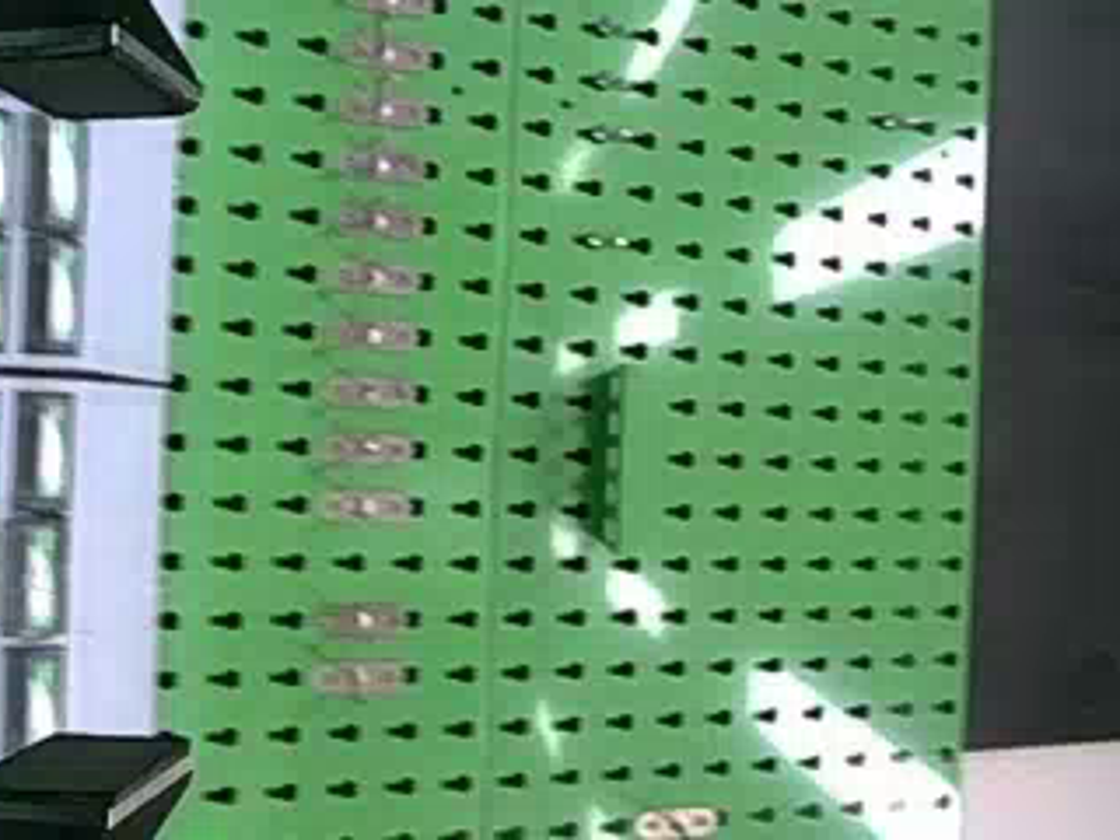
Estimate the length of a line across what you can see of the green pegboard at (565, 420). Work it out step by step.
True size ≈ 75.8 cm
Edges: (173, 420), (971, 420)
Size in the image = 971 - 173 = 798 px
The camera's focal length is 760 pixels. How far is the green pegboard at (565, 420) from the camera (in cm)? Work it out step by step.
Distance from the camera = focal length * true size / size in the image = 760 * 75.8 / 798 = 72.2 cm
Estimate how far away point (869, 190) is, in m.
0.754
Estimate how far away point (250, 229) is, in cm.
63.9
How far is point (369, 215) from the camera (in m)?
0.658
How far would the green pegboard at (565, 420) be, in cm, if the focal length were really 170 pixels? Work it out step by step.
Distance from the camera = focal length * true size / size in the image = 170 * 75.8 / 798 = 16.1 cm
